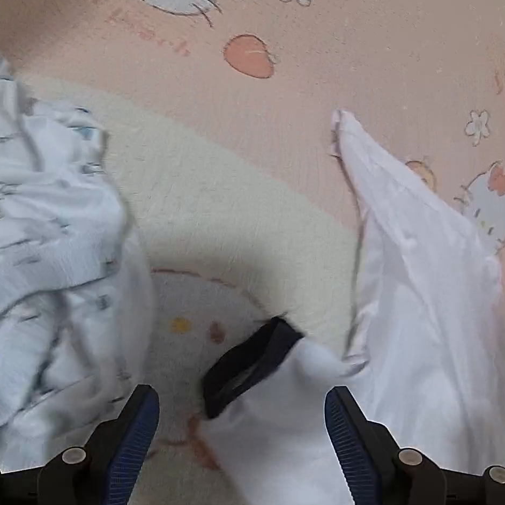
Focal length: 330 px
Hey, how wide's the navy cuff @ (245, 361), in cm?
2.6 centimeters
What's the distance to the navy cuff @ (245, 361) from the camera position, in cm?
18.6 centimeters
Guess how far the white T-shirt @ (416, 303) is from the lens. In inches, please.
11.0 inches
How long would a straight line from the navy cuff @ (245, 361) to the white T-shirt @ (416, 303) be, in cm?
18.9 centimeters
